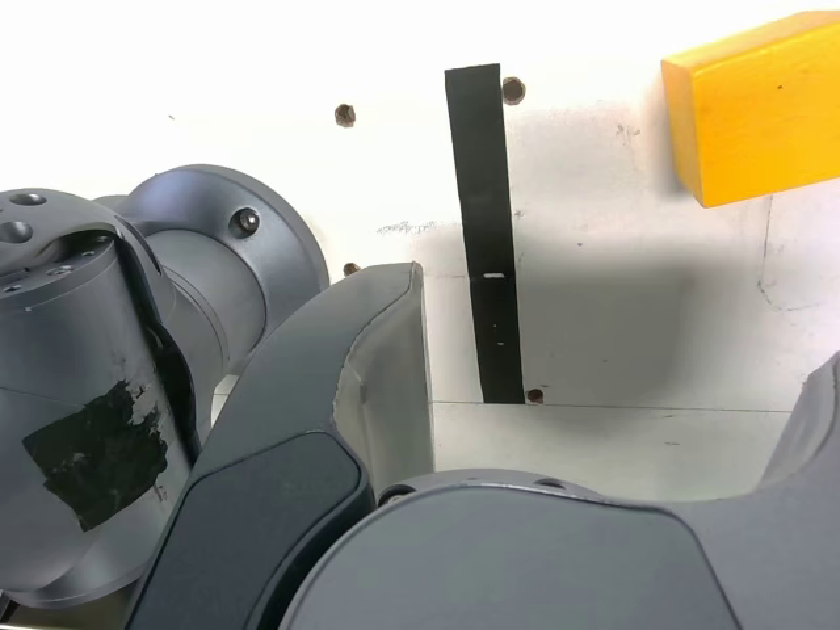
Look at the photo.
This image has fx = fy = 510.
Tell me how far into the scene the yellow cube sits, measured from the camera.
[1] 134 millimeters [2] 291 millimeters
1
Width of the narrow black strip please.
20 millimeters
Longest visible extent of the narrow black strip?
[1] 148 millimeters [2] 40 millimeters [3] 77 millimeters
1
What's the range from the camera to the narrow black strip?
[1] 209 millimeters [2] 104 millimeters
1
